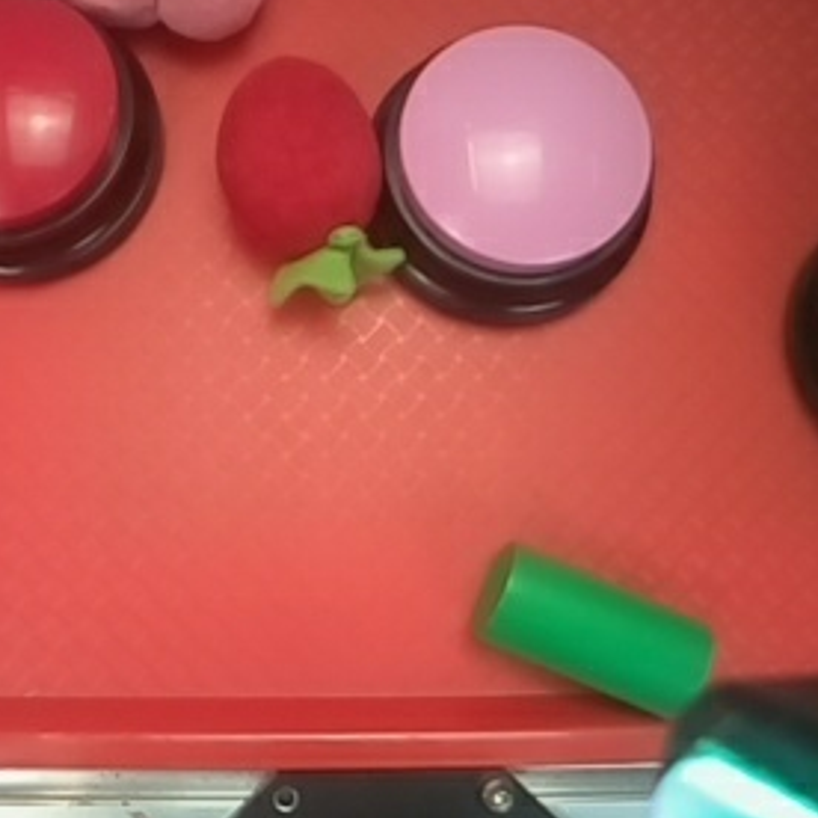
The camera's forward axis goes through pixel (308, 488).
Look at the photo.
Determine the 3D coordinates of the green cylinder in the camera frame, defined as x right, y down, z forward, and express them in centimeters.
(8.0, 3.9, 27.0)
Suppose the camera sits at the origin with axes x right, y down, z forward. Where, in centimeters, is the pink button?
(6.1, -9.1, 27.4)
